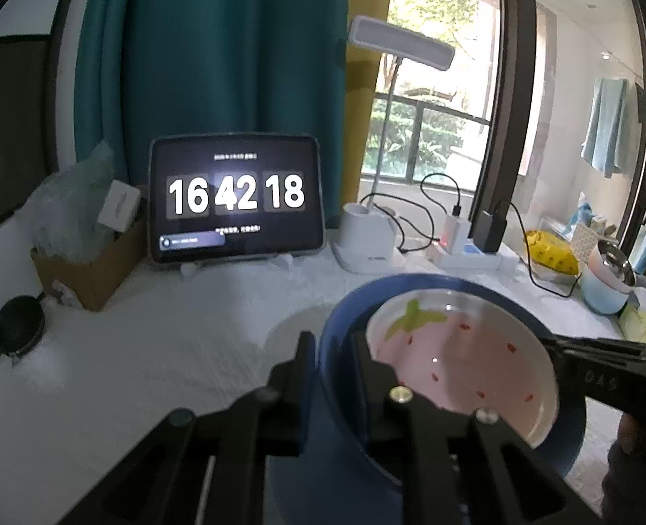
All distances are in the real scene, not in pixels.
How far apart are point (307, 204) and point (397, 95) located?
181.1 cm

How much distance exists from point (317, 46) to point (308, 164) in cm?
17.9

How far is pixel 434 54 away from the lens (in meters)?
0.285

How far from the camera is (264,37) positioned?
0.304m

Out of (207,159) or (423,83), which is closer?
(207,159)

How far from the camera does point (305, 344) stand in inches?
4.31

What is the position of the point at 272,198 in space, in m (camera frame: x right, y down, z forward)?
(-0.071, -0.089, 0.381)

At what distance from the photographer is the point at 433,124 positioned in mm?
1806

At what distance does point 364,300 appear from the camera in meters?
0.165

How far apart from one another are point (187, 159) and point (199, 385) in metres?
0.288

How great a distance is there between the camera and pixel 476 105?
1.786 m

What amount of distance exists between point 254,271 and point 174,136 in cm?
22.5

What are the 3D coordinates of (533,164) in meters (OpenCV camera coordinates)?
(1.726, -0.832, 1.737)

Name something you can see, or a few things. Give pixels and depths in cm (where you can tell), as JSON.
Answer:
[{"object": "cardboard box", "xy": [84, 259]}, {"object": "blue bowl", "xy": [346, 324], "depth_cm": 14.9}, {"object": "pink strawberry-pattern plate", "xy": [460, 365], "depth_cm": 16.6}, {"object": "tablet clock", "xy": [236, 200], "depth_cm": 36.3}]

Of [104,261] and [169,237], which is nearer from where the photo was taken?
[104,261]

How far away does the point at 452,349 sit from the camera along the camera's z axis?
17.1cm

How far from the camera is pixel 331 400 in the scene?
0.329 feet

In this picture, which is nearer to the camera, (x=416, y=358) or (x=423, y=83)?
(x=416, y=358)
